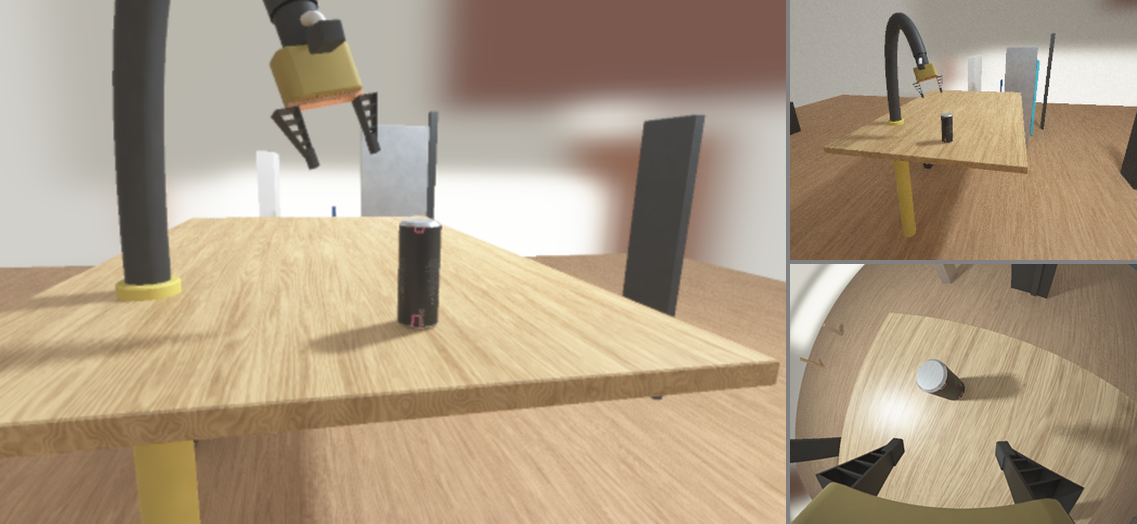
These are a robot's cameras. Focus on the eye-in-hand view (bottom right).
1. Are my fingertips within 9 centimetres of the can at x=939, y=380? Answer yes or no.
No.
